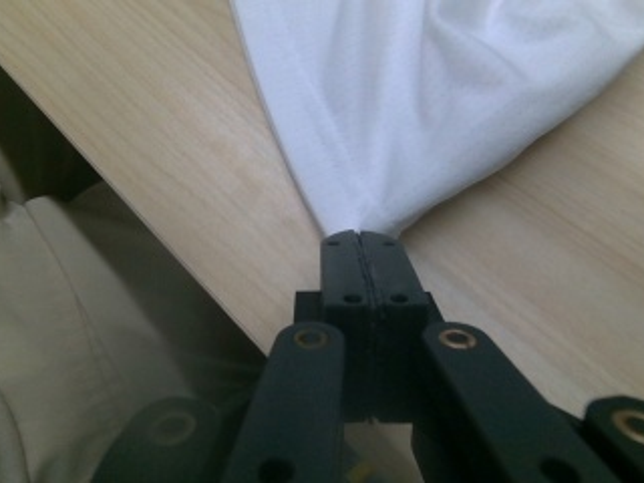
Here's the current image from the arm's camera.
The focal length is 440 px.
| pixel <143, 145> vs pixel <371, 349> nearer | Pixel <371, 349>. |
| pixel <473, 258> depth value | 12.0 centimetres. |
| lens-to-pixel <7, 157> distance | 29.1 centimetres. |
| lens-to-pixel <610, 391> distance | 10.4 centimetres. |
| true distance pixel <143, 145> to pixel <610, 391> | 15.1 centimetres. |
